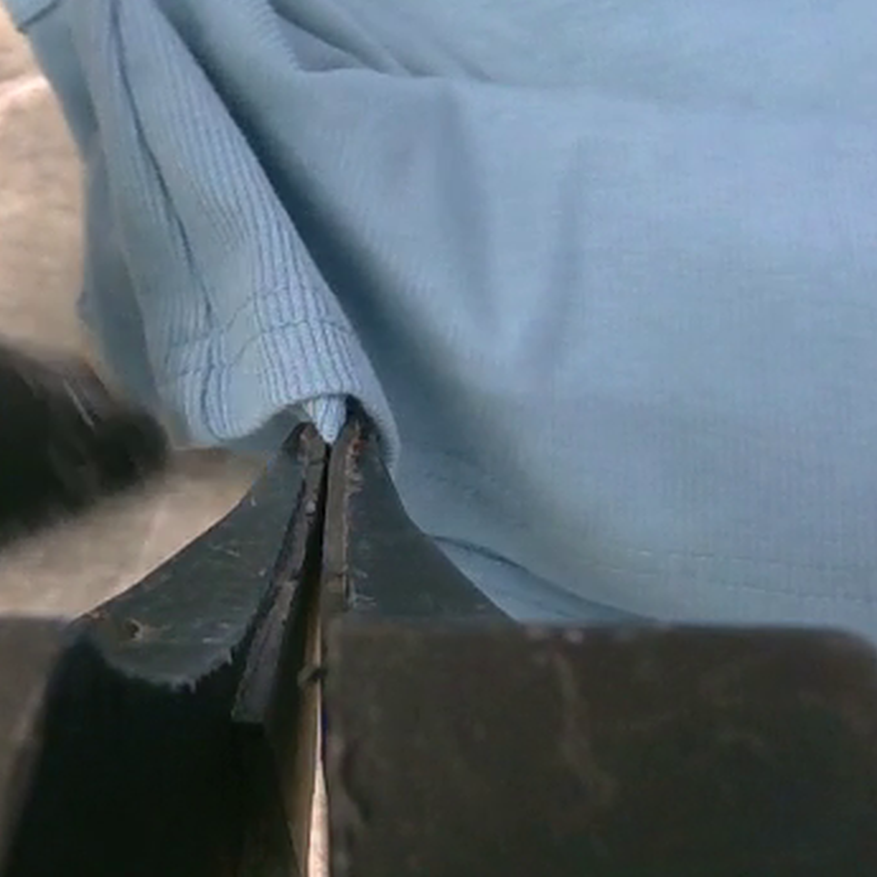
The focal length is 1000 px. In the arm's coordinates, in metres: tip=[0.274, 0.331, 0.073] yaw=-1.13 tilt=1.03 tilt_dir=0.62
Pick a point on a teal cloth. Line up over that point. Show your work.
Teal cloth: pixel (639, 105)
Going straight down, the gripper lands at: (430, 452)
Gap right in the image ~ 0.044 m
Gap up in the image ~ 0.061 m
Image right, in the arm's axes = (cos(yaw), sin(yaw)) = (cos(-1.13), sin(-1.13)) = (0.427, -0.904)
Image up, in the arm's axes = (-sin(yaw), cos(yaw)) = (0.904, 0.427)
Move = gap right * image right + gap up * image up = 0.044 * (0.427, -0.904) + 0.061 * (0.904, 0.427) = (0.074, -0.014) m
Goal = tip + move = (0.274, 0.331) + (0.074, -0.014) = (0.348, 0.317) m
Length of the move = sqrt(0.074**2 + (-0.014)**2) = 0.075 m
Lined up already (within 0.02 m)? 0.075 >= 0.02, so no
